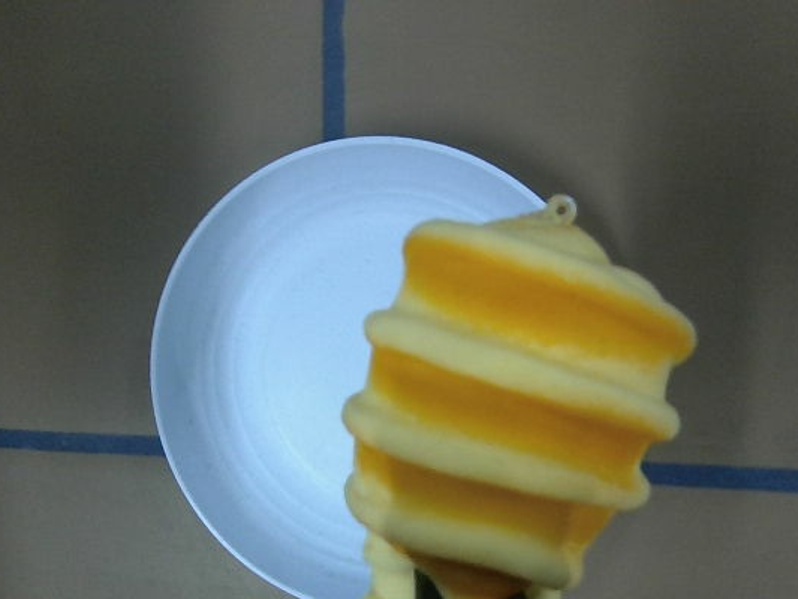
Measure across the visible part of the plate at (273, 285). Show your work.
Physical size ≈ 18.3 cm
Edge pixels: (218, 539), (401, 138)
Size in the image = √((401 - 218)² + (539 - 138)²) = 441 px
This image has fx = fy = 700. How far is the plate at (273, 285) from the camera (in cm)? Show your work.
Distance from the camera = focal length · physical size / size in the image = 700 · 18.3 / 441 = 29.0 cm
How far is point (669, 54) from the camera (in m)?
0.272
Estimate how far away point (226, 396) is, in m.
0.312
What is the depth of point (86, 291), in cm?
32.7
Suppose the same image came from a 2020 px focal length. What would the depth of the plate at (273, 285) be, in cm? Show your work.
Distance from the camera = focal length · physical size / size in the image = 2020 · 18.3 / 441 = 83.8 cm
